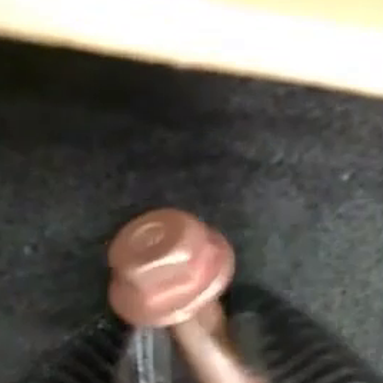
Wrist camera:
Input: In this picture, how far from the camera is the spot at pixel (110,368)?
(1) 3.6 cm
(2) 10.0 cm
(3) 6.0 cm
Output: 2
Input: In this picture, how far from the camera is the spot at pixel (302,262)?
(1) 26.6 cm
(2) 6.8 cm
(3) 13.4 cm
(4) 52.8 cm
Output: 3
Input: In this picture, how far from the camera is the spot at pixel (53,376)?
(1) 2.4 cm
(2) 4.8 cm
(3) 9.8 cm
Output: 3
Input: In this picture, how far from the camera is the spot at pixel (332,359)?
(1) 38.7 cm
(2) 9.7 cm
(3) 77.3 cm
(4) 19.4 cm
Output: 2
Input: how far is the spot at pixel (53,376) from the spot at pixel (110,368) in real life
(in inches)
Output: 0.3 in
